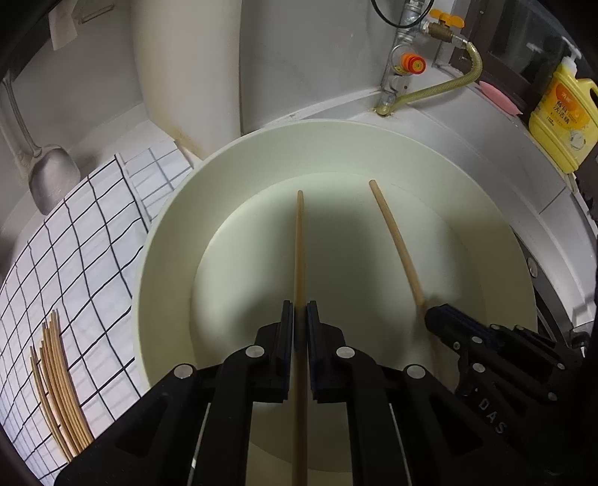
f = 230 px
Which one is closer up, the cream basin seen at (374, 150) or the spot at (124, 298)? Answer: The spot at (124, 298) sits closer.
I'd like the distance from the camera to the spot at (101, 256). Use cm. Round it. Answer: Somewhere near 17cm.
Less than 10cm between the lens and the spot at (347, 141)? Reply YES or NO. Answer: NO
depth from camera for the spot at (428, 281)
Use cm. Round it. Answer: It's 17cm away.
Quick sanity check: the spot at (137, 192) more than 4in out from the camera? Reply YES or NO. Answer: YES
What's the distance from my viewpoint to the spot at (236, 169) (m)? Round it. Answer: 0.16m, roughly.
